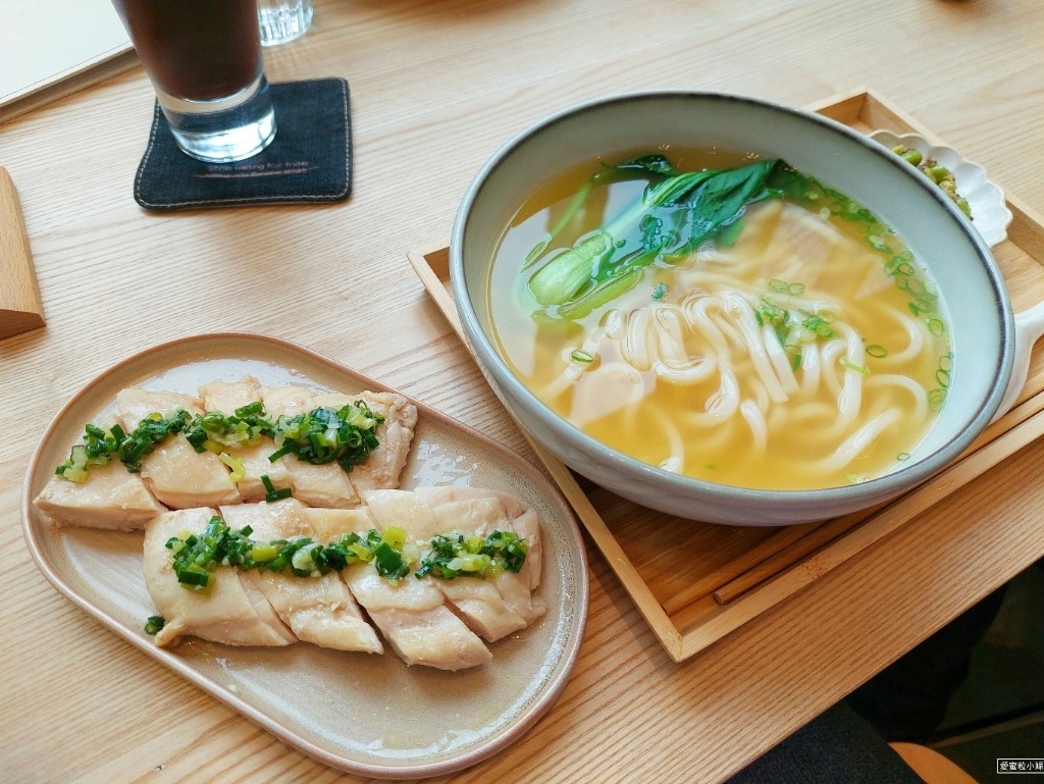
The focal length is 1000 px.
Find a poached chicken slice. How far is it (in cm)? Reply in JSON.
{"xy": [402, 603], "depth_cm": 30.5}
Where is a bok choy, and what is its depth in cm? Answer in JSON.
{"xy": [646, 229], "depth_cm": 40.9}
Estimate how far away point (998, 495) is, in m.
0.353
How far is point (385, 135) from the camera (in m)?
0.473
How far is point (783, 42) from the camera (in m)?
0.534
